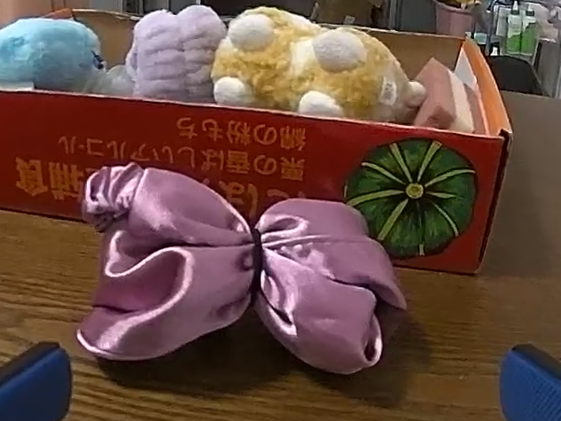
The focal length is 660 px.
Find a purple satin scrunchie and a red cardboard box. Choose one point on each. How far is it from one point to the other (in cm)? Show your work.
Purple satin scrunchie: pixel (185, 264), depth ≈ 21.5 cm
Red cardboard box: pixel (27, 152), depth ≈ 31.8 cm
Gap across the image ≈ 10.8 cm
Depth gap = 31.8 − 21.5 = 10.3 cm
Straight-line distance = √(gap across the image² + depth gap²) = √(10.8² + 10.3²) = 14.9 cm
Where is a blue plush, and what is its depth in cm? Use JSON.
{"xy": [47, 51], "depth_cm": 34.4}
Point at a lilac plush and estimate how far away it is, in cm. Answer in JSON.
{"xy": [170, 56], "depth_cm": 35.6}
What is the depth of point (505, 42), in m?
1.873
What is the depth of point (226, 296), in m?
0.218
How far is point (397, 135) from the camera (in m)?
0.279
